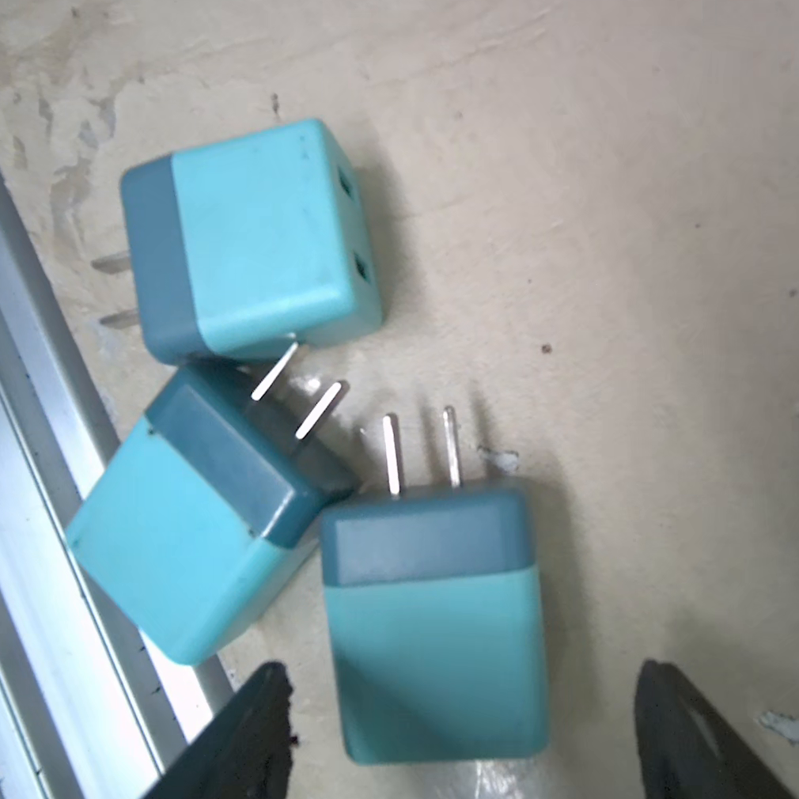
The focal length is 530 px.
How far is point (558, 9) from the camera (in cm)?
12.9
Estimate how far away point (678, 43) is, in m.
0.125
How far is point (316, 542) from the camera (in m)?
0.117
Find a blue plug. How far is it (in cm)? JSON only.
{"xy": [429, 572], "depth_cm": 9.8}
